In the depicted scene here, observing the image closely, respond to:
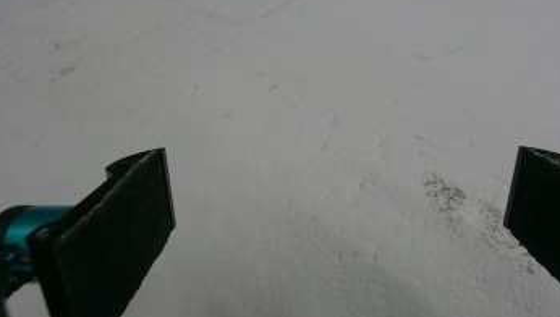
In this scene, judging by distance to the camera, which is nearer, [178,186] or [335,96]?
[178,186]

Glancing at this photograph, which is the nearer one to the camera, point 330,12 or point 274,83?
point 274,83

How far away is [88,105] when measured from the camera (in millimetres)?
197

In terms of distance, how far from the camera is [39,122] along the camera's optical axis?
191 mm

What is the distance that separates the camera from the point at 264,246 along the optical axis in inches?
5.60

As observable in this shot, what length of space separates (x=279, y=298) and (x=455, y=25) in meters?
0.22

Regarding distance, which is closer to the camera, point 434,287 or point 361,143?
point 434,287

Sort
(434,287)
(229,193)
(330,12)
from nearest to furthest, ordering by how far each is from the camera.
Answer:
(434,287) → (229,193) → (330,12)

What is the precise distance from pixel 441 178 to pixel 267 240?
0.277 feet

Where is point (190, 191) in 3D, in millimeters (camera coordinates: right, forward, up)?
(-40, 160, -15)

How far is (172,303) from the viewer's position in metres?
0.13

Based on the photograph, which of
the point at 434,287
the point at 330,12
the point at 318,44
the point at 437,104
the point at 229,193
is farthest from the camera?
the point at 330,12

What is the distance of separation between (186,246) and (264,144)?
6.0 centimetres

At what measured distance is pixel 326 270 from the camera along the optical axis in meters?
0.14

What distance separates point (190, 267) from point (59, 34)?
0.20 metres

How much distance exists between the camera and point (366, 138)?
177mm

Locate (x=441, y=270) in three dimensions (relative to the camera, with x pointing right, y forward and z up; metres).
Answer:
(0.062, 0.133, -0.043)

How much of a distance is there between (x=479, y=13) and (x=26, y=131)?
0.30 metres

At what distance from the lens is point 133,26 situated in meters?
0.25

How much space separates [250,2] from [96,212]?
24.3 cm

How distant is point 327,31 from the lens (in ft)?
0.79

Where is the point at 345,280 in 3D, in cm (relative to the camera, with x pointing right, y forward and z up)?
(2.5, 13.3, -4.6)

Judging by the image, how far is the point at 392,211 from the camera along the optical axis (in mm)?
150
